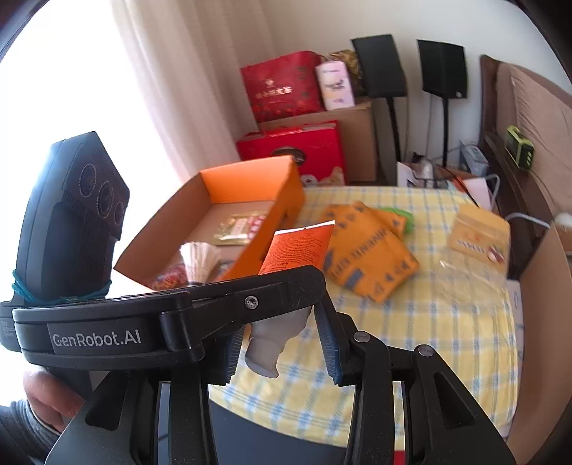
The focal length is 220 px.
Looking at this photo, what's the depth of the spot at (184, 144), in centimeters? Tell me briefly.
The estimated depth of the spot at (184, 144) from the camera is 49.1cm.

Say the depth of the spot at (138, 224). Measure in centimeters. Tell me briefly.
The camera is separated from the spot at (138, 224) by 48.6cm.

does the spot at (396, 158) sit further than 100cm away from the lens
No.

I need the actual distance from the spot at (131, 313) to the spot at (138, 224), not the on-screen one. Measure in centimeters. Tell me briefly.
The 3D distance between the spot at (131, 313) and the spot at (138, 224) comes to 55.5cm.

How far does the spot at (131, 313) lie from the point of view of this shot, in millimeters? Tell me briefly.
Along the camera's viewing axis, the spot at (131, 313) is 44mm out.

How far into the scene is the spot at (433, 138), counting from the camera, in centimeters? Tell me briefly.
The spot at (433, 138) has a depth from the camera of 73.5cm.

